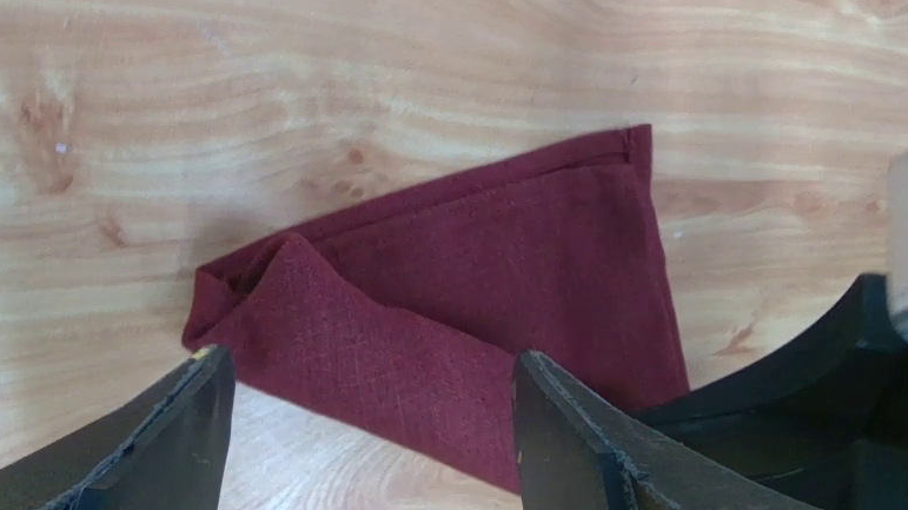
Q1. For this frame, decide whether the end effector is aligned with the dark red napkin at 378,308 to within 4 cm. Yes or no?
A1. No.

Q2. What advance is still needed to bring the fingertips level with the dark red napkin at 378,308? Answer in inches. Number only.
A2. 2.4

